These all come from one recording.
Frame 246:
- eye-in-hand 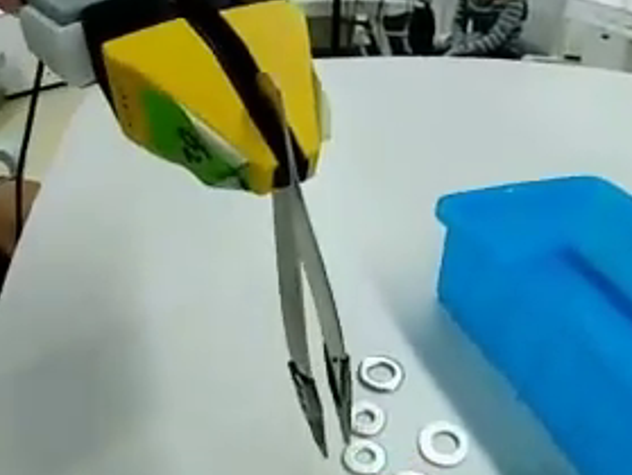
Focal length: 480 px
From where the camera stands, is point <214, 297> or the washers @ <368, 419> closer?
the washers @ <368, 419>
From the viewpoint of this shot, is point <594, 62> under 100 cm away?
no
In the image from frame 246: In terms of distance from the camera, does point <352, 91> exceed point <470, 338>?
yes
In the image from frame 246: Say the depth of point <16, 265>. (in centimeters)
about 25.6 cm
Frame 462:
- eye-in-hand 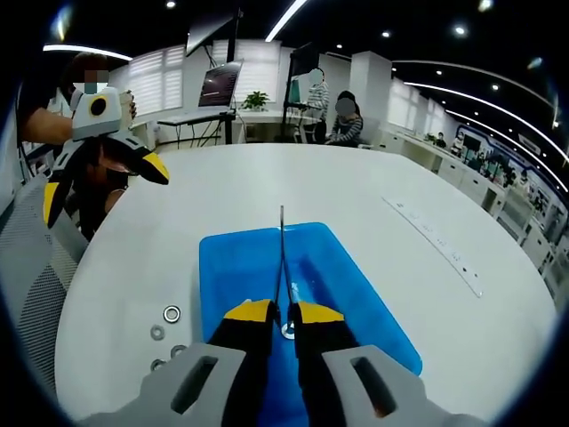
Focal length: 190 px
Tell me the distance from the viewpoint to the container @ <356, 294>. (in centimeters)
about 13.8 cm
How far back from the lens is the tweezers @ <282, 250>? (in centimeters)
about 18.3 cm
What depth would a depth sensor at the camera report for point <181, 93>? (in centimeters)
about 296.6 cm
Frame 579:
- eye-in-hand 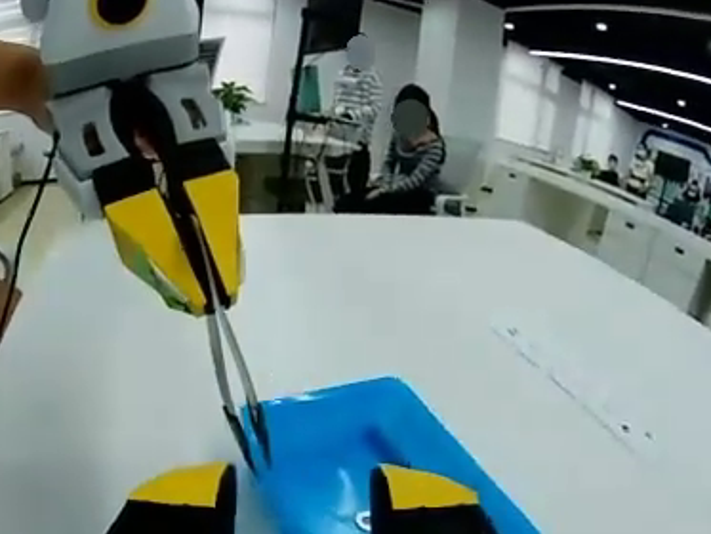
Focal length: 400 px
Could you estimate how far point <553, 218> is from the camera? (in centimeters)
about 319.6 cm
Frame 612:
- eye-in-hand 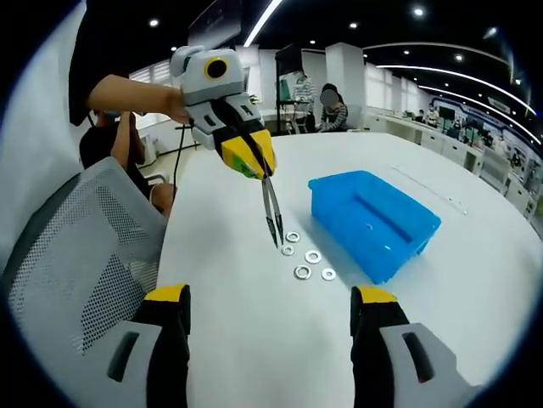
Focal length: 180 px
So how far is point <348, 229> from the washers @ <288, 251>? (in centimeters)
about 7.6 cm
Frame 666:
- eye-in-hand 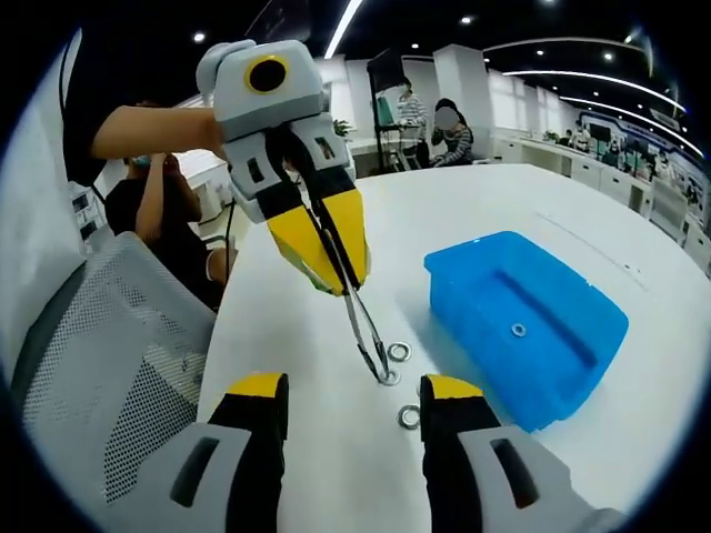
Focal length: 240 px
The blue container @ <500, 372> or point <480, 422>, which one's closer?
point <480, 422>
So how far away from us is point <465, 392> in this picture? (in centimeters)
about 8.1 cm
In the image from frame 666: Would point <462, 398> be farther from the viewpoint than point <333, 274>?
no
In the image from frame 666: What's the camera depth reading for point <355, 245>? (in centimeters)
about 10.9 cm
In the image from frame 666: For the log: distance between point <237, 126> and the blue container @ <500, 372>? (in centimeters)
about 23.9 cm
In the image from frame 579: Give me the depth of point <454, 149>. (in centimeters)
about 236.3 cm
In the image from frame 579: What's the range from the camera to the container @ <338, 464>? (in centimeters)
about 26.3 cm
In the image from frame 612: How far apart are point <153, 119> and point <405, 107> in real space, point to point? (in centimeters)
about 742.1 cm
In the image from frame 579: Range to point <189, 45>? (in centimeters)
about 16.1 cm
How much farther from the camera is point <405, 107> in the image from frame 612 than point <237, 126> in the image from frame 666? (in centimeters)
395.0 cm
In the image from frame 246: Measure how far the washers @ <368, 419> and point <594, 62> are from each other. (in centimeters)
about 351.1 cm
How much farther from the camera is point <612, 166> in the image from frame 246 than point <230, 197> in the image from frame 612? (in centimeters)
7.2 cm
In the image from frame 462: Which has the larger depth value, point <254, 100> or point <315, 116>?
point <254, 100>
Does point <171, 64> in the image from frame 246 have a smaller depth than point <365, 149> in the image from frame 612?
yes
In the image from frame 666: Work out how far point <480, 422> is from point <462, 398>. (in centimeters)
about 1.7 cm
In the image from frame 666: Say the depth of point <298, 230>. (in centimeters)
about 10.7 cm
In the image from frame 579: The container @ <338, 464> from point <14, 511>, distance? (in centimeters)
about 23.1 cm
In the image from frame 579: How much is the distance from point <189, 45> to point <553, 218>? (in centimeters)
about 354.7 cm
